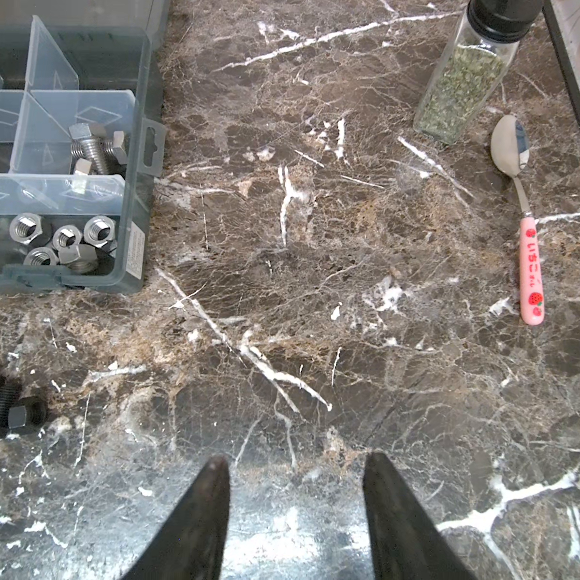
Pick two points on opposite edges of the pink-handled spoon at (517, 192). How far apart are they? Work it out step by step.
Actual span: about 17.5 cm
Opposite edges: (503, 116), (541, 322)
Span in pixels = sqrt((541 - 503)^2 + (322 - 116)^2) = 209 px
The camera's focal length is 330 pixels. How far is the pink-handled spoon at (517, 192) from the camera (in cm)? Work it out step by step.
Depth = focal length * actual span / span in pixels = 330 * 17.5 / 209 = 27.6 cm
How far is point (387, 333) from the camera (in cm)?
26.0
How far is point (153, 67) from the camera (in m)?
0.266
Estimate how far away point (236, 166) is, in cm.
29.0
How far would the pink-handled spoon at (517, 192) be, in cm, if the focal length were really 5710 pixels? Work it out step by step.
Depth = focal length * actual span / span in pixels = 5710 * 17.5 / 209 = 478.1 cm
